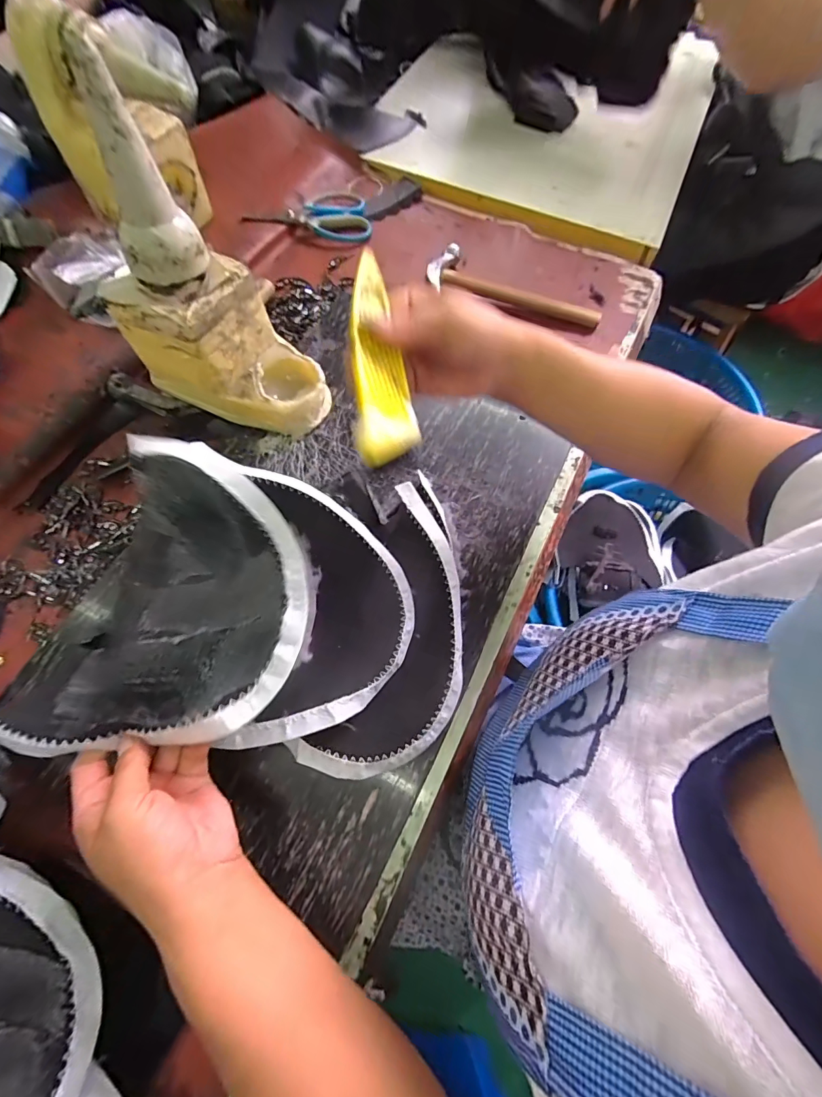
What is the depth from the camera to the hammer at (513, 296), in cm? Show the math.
Edge pixels: (434, 258), (588, 332)
True size parallel to the image plane ≈ 23.3 cm
Size in pixels = √((588 - 434)² + (332 - 258)²) = 171 px
Focal length ≈ 430 px
Depth = focal length × true size / size in pixels = 430 × 23.3 / 171 = 58.6 cm
